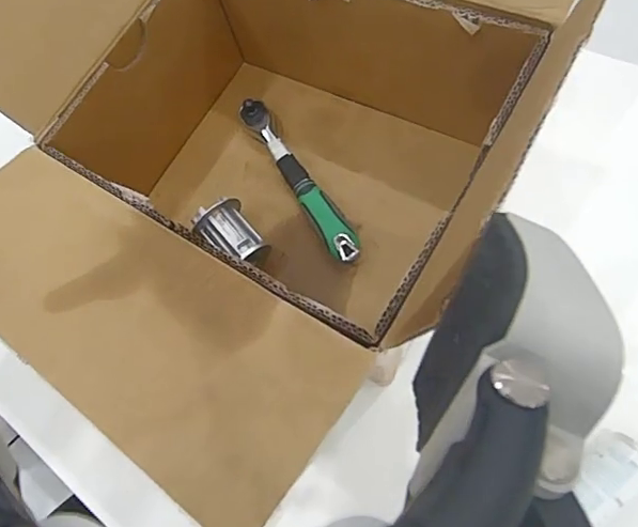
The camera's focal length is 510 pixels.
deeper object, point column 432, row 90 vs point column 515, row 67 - Point column 432, row 90
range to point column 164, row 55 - 0.448 metres
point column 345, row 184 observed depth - 0.492 metres
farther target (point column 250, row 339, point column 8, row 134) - Point column 8, row 134
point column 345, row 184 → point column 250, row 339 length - 0.239 metres
